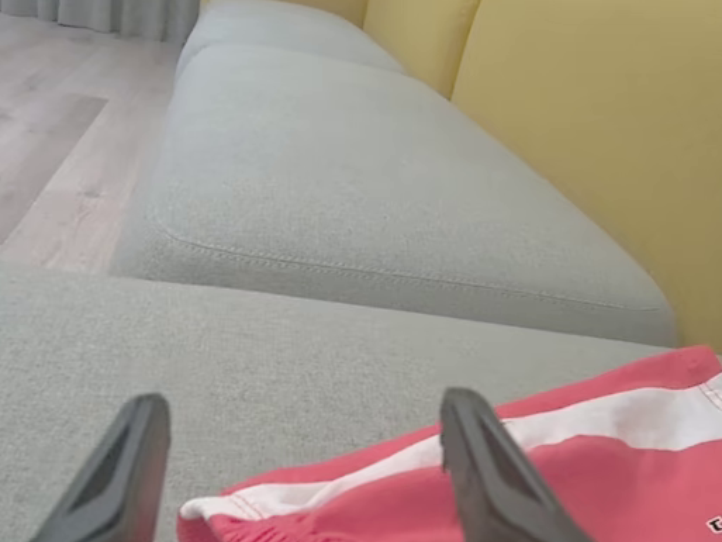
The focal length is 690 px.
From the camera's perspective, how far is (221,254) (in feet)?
1.939

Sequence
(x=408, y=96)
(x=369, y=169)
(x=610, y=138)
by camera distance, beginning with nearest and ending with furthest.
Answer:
(x=369, y=169) → (x=610, y=138) → (x=408, y=96)

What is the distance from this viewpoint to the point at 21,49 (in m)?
2.691

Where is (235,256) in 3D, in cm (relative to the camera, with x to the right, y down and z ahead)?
(-10.8, -1.2, 59.2)

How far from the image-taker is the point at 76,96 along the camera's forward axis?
2.221m

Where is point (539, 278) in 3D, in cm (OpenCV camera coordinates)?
(16.8, 0.8, 67.1)

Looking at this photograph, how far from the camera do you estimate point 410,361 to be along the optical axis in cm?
38.8

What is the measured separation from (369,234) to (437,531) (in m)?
0.468

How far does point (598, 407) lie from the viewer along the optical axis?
0.308 metres

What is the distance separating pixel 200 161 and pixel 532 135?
2.164 ft

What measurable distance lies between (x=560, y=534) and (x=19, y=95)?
2360mm

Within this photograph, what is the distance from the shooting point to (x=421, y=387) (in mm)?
361

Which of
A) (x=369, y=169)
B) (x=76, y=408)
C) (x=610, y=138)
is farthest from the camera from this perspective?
(x=610, y=138)

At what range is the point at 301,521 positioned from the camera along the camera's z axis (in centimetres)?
18.3

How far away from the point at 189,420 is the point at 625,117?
2.709ft

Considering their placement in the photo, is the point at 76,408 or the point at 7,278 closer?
the point at 76,408

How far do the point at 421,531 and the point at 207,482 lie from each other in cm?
10.3

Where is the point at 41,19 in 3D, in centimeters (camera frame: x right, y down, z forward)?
(-157.1, -124.0, 340.2)

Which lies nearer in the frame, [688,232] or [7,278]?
[7,278]

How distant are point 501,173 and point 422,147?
10.6cm

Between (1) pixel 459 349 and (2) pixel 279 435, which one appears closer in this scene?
(2) pixel 279 435

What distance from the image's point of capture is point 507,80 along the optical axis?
4.455 feet

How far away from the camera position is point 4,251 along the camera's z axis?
117.1cm
